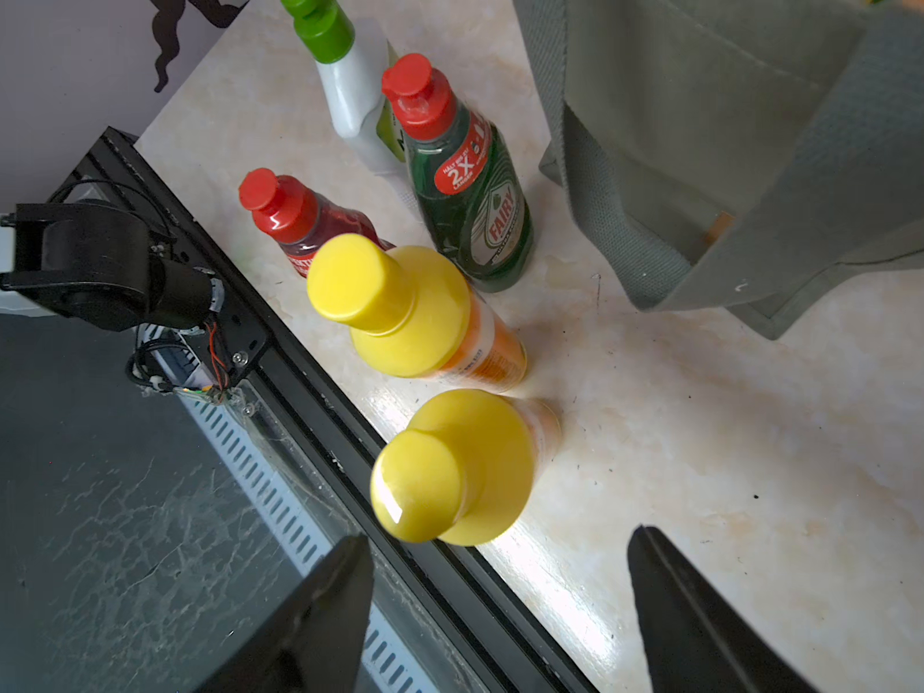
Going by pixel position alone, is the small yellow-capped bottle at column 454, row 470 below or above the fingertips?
above
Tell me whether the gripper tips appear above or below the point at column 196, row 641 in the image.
above
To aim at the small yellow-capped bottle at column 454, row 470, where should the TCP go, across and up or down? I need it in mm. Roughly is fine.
left by 14 / up by 7
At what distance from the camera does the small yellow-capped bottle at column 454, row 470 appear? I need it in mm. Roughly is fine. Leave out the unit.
109
